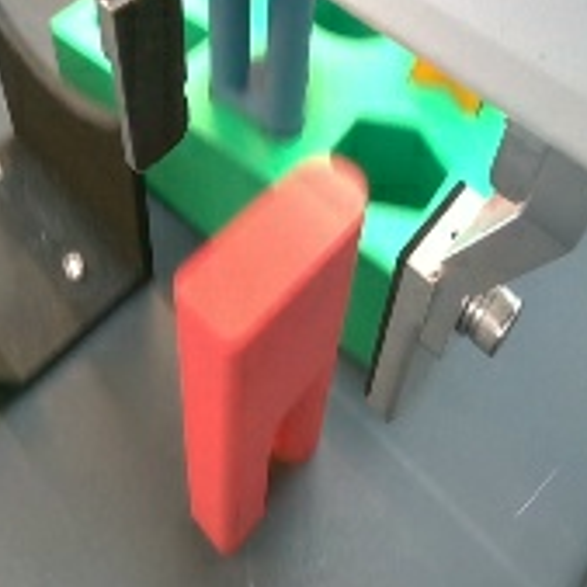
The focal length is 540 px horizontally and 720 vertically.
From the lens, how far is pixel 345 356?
10.28 inches

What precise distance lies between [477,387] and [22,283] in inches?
8.69

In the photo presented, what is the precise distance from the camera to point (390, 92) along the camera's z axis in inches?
11.18

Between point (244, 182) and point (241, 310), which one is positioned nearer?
point (241, 310)

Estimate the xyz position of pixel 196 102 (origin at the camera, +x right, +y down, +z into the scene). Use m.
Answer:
(-0.048, -0.069, 0.265)

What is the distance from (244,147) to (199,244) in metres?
0.06

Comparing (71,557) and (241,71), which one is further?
(241,71)

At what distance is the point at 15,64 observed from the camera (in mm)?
266

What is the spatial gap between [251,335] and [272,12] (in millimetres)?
130

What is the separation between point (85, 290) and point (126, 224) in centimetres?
3.2

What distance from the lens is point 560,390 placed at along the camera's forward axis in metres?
0.27

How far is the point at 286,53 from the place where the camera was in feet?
0.76

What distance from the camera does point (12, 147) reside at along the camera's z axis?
30.1 cm

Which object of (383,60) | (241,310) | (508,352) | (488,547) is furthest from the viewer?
(383,60)

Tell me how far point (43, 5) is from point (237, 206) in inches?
9.54

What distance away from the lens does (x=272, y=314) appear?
0.456 ft

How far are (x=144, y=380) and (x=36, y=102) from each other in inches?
4.84

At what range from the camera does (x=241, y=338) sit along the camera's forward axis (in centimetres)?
13.3

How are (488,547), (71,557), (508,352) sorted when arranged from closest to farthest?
(71,557), (488,547), (508,352)

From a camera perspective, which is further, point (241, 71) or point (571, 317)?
point (571, 317)

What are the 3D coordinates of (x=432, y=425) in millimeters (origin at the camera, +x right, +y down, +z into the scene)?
(62, 45, 247)

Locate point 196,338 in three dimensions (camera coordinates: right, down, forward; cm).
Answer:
(-2.6, 0.9, 14.0)

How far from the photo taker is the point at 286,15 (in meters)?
0.22
